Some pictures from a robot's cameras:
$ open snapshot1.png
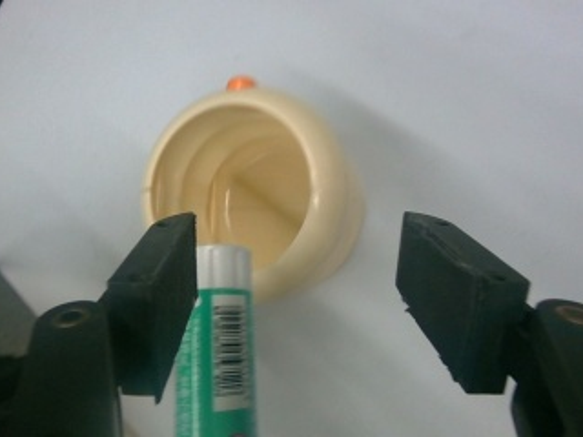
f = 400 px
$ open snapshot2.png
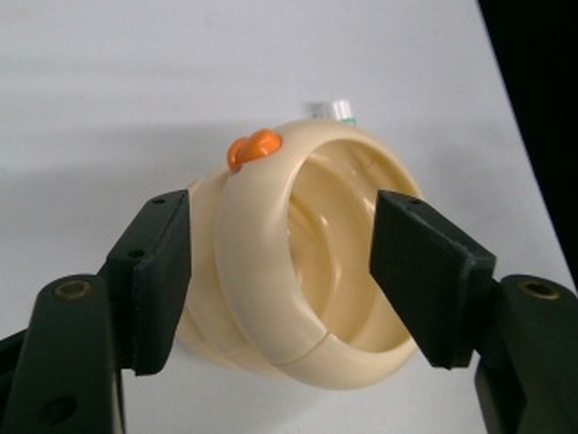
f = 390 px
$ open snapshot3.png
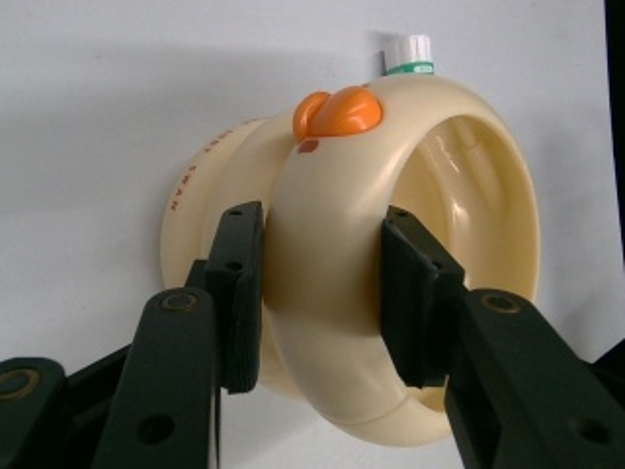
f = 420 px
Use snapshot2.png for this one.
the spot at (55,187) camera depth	17.0 centimeters
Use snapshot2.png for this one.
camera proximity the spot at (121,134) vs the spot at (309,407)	The spot at (121,134)
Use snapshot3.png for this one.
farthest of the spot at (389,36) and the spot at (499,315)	The spot at (389,36)
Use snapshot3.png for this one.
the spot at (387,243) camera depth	9.4 centimeters
